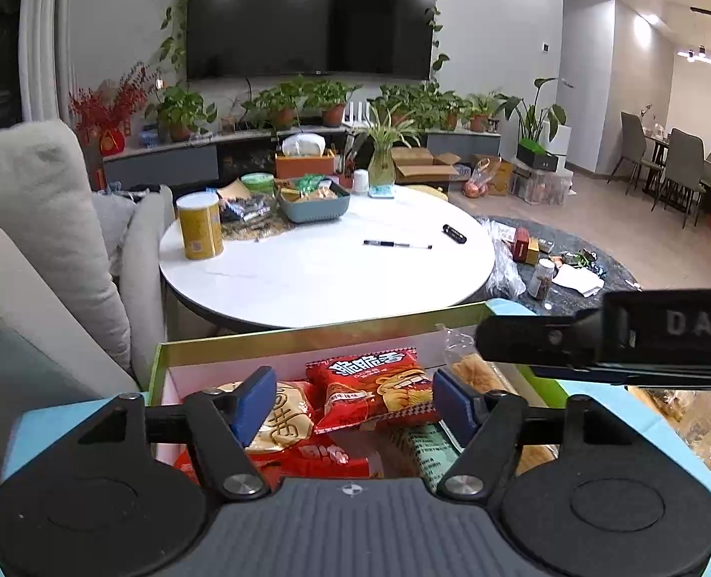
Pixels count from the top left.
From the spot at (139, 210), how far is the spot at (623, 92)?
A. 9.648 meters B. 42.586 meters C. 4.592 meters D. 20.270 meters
C
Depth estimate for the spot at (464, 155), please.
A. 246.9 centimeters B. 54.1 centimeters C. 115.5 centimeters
A
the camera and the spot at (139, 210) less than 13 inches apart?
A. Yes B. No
B
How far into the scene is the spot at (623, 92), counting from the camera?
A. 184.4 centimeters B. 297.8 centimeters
B
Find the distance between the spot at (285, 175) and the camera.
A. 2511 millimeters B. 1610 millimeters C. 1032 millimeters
C
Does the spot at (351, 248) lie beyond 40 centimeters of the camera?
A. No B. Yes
B
